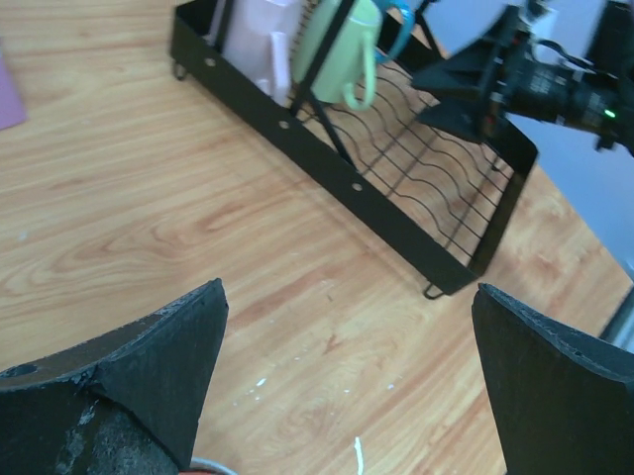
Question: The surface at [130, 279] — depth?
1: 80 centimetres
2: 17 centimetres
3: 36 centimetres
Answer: 3

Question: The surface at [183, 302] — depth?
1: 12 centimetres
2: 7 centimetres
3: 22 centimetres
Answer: 1

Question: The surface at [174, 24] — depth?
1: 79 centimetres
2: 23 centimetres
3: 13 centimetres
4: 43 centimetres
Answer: 4

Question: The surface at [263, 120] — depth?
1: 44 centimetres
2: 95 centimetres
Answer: 1

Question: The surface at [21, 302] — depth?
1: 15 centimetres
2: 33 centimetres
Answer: 2

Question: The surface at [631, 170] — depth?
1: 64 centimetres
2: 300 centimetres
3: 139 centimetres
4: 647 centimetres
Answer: 1

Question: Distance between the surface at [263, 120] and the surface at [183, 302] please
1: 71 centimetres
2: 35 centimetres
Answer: 2

